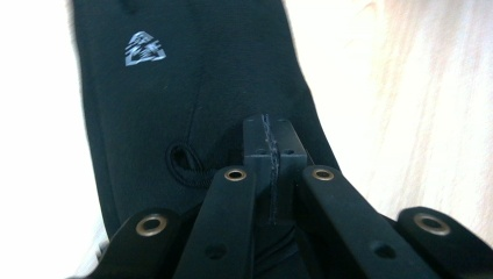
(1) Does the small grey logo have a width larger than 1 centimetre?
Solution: yes
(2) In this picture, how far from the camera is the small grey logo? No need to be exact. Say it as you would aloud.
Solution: sixteen centimetres
